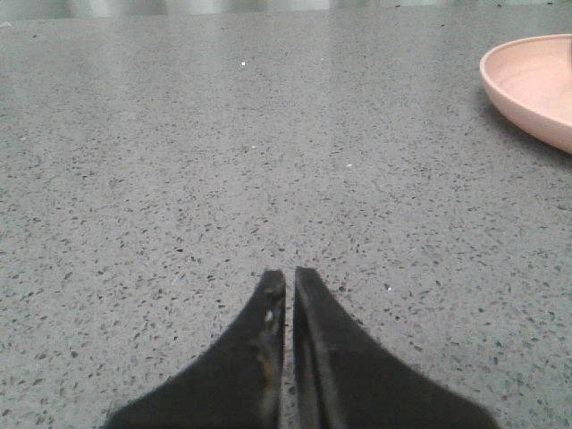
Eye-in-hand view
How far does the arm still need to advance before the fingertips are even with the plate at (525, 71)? 25.9 cm
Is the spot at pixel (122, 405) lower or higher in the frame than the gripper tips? lower
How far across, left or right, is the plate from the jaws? right 19.0 cm
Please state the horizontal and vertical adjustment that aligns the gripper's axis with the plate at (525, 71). right 19.0 cm, up 4.1 cm
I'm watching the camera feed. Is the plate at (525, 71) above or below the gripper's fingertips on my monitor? above
